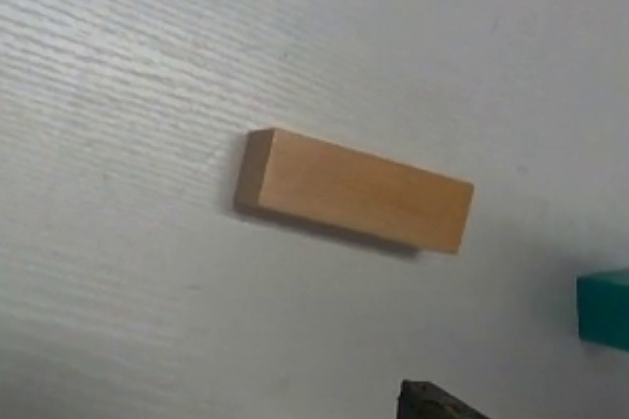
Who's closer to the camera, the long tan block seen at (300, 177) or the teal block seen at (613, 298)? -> The long tan block, by the look of it.
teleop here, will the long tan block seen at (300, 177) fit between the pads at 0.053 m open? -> yes
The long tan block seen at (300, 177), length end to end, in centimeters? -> Roughly 7.8 cm.
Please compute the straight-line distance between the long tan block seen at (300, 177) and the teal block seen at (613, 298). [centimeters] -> My estimate is 13.9 cm.
